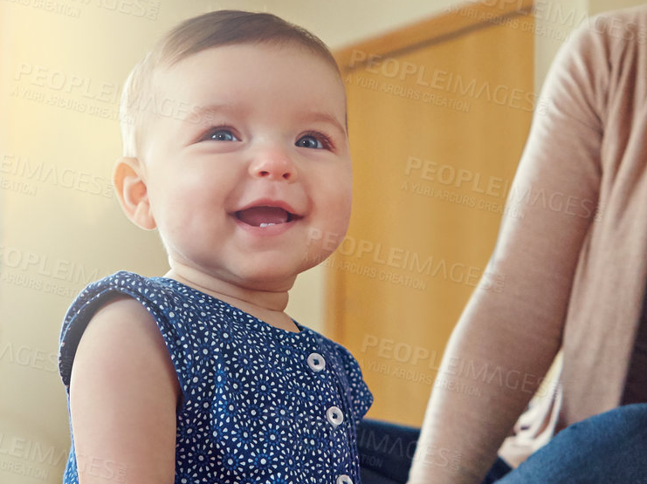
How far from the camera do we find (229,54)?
2.34 feet

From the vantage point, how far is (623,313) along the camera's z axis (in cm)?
117

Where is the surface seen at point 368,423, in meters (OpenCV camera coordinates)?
(0.06, 0.24, 1.32)

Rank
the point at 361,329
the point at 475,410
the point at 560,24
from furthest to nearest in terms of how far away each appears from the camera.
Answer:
the point at 361,329
the point at 560,24
the point at 475,410

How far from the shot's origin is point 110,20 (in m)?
3.71

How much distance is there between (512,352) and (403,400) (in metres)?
1.94

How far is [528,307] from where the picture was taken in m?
1.22

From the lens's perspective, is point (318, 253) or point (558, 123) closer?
point (318, 253)

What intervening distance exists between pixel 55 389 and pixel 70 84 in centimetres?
107

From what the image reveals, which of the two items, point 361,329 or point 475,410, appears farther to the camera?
point 361,329

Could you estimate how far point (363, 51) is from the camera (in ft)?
10.4

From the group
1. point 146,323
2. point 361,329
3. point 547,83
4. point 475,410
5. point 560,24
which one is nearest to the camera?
point 146,323

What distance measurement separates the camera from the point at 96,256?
3.55 metres

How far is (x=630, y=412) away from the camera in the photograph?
946 millimetres

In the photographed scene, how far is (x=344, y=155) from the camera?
0.75 metres

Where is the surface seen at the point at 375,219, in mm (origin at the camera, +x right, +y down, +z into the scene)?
(168, -71, 3270)

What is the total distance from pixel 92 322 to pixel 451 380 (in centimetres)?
58

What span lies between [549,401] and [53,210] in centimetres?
262

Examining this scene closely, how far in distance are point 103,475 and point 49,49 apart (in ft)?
11.0

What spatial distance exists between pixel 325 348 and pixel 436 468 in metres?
0.40

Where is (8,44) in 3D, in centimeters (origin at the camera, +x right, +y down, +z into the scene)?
(-110, -69, 367)

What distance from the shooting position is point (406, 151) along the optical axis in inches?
126

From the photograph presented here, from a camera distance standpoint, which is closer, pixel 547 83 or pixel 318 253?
pixel 318 253
